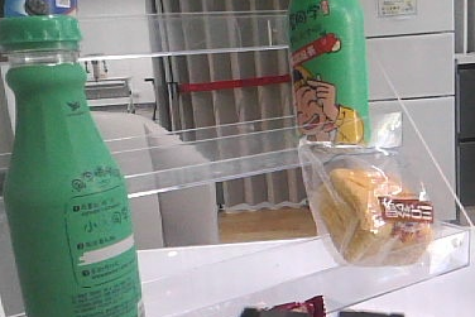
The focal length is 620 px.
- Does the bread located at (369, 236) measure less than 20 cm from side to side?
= Yes
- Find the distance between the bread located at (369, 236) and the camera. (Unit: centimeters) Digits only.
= 45
